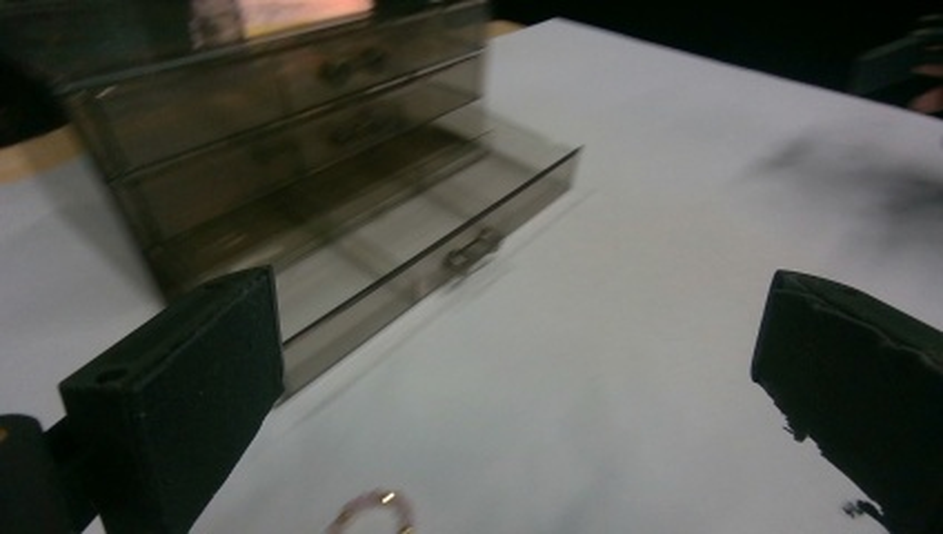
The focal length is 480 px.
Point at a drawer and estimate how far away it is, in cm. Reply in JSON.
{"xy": [165, 107], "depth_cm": 17.9}
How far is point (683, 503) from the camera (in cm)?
17.2
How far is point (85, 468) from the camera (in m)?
0.056
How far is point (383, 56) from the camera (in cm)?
25.1
